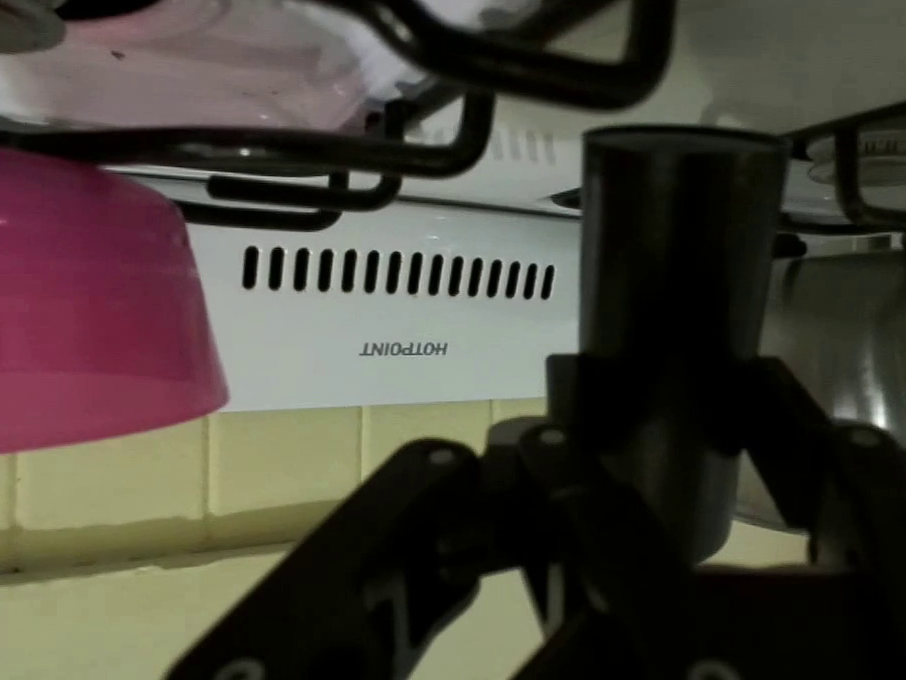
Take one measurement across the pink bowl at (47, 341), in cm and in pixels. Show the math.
Actual size ≈ 5.3 cm
Opposite edges: (54, 159), (54, 445)
Size in pixels = 445 − 159 = 286 px
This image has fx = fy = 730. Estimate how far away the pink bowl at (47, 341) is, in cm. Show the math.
Distance from the camera = focal length × actual size / size in pixels = 730 × 5.3 / 286 = 13.5 cm
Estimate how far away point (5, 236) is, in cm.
12.6
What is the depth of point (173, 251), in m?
0.155
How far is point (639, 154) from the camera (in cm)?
13.3
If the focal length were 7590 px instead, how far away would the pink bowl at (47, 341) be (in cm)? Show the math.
Distance from the camera = focal length × actual size / size in pixels = 7590 × 5.3 / 286 = 140.7 cm
